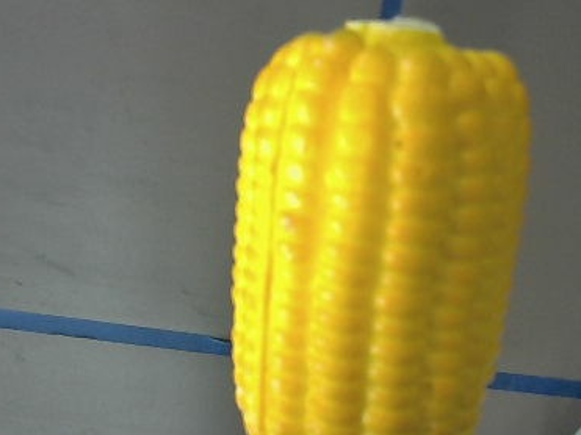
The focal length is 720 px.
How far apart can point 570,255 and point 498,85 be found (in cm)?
29.2

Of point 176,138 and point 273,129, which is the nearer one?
point 273,129

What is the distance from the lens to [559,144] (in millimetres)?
368

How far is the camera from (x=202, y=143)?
1.178ft

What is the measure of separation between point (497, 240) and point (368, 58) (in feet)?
0.115

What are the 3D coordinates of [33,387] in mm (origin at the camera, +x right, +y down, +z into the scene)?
(-133, 88, 376)

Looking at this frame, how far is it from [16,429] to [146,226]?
12.9 centimetres

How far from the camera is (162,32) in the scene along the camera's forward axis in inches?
13.74

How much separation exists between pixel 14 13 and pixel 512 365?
30.9 centimetres

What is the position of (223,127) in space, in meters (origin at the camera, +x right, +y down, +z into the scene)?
(-0.033, -0.045, 0.358)

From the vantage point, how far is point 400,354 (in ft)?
0.376

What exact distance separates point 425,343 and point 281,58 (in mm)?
52

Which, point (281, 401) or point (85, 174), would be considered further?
point (85, 174)

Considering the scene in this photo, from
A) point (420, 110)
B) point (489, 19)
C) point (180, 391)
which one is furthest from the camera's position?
point (180, 391)

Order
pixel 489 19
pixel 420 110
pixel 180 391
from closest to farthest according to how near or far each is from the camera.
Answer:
pixel 420 110, pixel 489 19, pixel 180 391

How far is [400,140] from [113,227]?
0.279m

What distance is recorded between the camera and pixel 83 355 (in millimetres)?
375

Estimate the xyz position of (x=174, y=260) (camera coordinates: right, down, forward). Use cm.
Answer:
(-5.9, 2.2, 36.8)

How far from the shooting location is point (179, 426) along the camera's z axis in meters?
0.384

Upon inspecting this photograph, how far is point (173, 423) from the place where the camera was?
383 millimetres

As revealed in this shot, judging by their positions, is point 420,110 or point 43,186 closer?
point 420,110

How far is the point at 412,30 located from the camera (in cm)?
11.7

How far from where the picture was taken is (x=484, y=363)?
12.2cm
